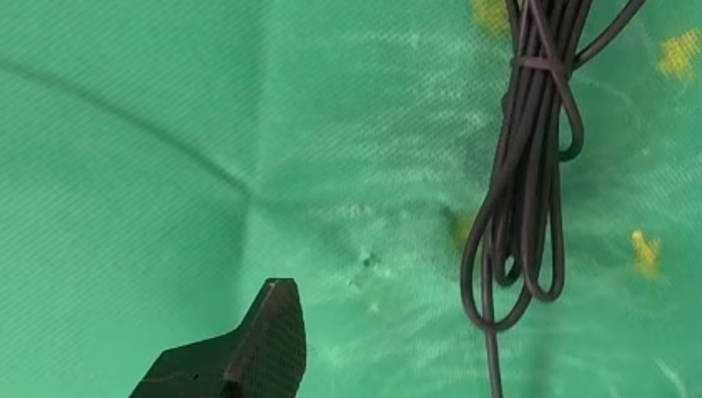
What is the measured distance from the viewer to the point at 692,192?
0.679 feet

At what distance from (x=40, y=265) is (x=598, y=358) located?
0.156 meters

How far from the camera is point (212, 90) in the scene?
190 mm

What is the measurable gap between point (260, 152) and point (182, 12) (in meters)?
0.037

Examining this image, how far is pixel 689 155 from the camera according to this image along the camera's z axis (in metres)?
0.205

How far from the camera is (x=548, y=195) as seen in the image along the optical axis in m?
0.190

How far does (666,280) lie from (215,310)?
5.22 inches

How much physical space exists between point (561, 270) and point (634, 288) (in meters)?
0.037

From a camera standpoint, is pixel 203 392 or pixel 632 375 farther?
pixel 632 375

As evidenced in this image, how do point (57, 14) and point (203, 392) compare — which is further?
point (57, 14)

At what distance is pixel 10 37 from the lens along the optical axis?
185 millimetres

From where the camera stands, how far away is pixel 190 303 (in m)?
0.198

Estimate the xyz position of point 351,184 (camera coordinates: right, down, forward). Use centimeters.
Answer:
(0.1, -0.4, 19.7)

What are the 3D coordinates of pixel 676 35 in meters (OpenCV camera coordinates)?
(0.093, -0.047, 0.199)

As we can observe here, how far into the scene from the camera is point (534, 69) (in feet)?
0.592

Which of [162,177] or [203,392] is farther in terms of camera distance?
[162,177]

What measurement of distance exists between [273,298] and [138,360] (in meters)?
0.076

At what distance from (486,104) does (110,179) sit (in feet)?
0.319

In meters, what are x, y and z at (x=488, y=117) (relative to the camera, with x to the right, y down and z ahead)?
(0.038, -0.022, 0.197)

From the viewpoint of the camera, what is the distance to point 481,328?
19.8 centimetres

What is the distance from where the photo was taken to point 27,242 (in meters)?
0.193
